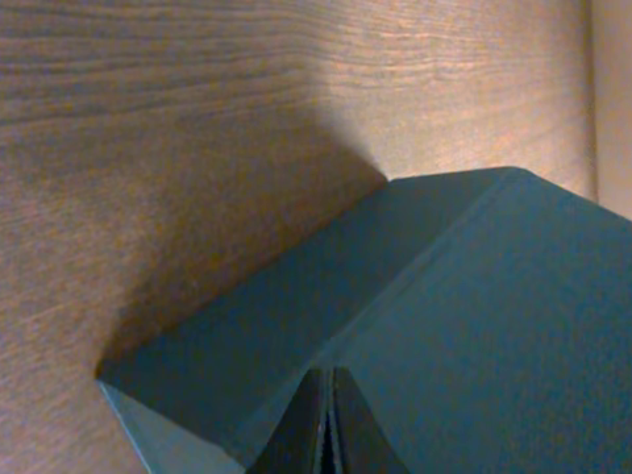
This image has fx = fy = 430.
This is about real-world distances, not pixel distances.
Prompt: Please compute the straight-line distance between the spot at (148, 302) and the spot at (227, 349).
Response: 43 mm.

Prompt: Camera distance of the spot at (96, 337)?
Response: 152 mm.

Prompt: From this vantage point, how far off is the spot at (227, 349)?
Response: 143 mm.

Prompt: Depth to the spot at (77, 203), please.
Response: 146 mm.

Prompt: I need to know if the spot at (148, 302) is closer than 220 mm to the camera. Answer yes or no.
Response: Yes.

